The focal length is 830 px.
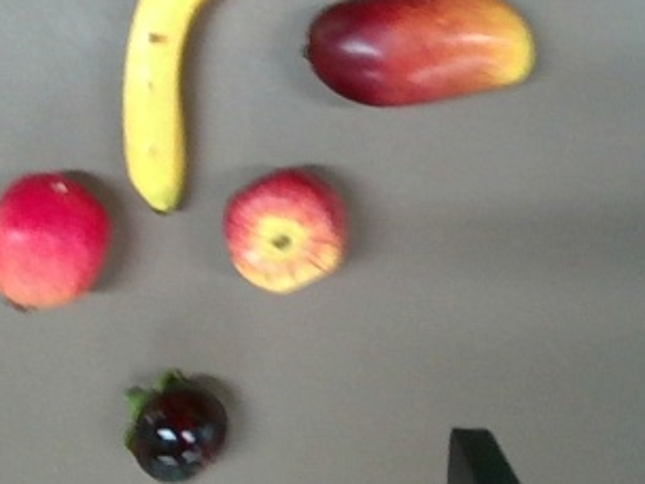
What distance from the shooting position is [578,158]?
0.494 m

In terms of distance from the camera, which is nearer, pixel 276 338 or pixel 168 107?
pixel 168 107

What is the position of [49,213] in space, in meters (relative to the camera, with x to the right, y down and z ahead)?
(-0.158, -0.017, 0.466)

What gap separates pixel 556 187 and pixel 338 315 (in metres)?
0.154

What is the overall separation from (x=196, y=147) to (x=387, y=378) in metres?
0.189

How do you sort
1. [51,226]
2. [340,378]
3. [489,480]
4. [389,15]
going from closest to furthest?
[489,480] → [389,15] → [51,226] → [340,378]

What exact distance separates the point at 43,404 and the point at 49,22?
0.839 feet

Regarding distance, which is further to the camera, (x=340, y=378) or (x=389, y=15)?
(x=340, y=378)

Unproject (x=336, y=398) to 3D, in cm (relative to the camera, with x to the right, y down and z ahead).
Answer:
(0.8, 9.8, 54.0)

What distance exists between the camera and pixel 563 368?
52.5 cm

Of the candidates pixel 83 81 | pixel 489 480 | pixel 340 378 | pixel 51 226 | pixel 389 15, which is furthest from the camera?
pixel 340 378

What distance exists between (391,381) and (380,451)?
4.8 cm

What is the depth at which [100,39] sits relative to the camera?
497 mm

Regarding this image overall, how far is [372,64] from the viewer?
0.439 metres

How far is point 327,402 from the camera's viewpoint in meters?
0.541

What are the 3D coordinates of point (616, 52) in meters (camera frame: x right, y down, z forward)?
(0.169, -0.110, 0.479)

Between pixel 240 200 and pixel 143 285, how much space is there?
0.115 metres

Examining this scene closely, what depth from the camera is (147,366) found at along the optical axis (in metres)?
0.545

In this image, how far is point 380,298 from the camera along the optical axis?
52.3 centimetres

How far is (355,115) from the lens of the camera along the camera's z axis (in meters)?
0.497

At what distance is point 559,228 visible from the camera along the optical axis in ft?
1.656

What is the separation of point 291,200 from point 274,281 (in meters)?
0.046

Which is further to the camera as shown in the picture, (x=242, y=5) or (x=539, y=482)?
(x=539, y=482)
